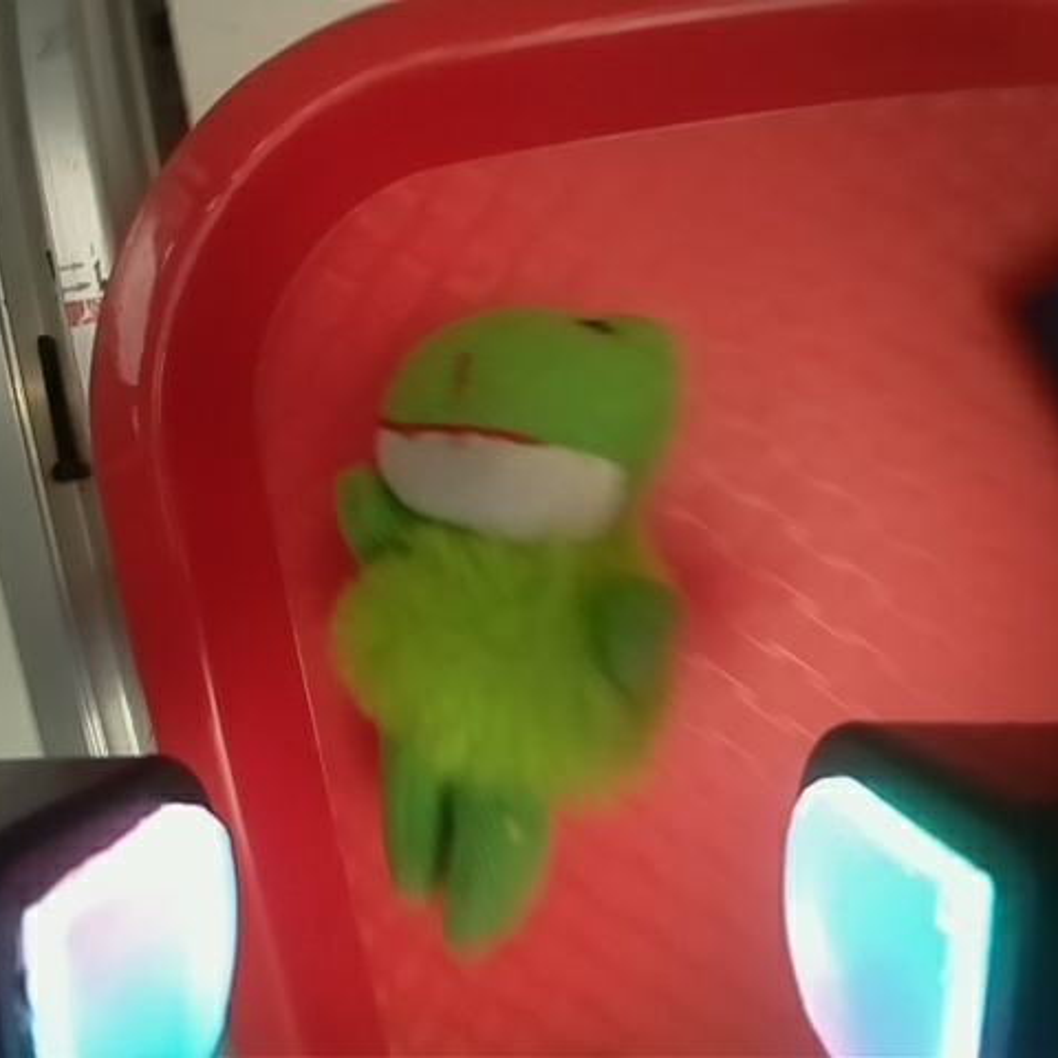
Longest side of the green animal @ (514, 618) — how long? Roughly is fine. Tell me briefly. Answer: Somewhere around 0.08 m.
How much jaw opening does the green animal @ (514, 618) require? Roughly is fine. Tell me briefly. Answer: Approximately 0.04 m.
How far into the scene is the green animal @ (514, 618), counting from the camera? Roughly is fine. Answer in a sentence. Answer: It's 0.08 m away.
